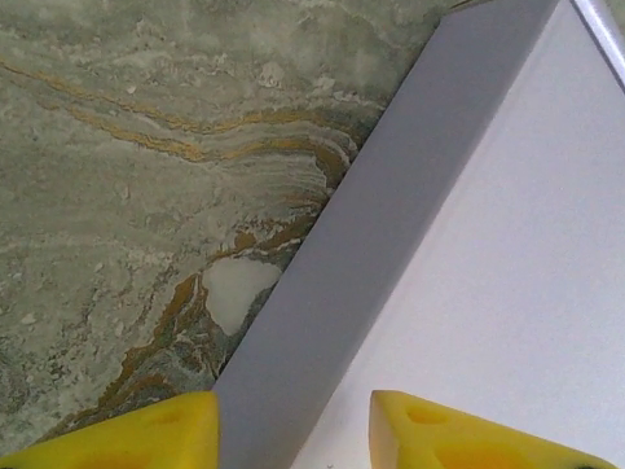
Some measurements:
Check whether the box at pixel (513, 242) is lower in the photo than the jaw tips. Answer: no
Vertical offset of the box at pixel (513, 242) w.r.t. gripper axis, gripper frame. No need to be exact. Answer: up by 2cm
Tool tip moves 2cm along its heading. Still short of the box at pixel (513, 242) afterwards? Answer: yes
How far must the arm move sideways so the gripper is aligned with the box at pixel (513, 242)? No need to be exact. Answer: right by 5cm
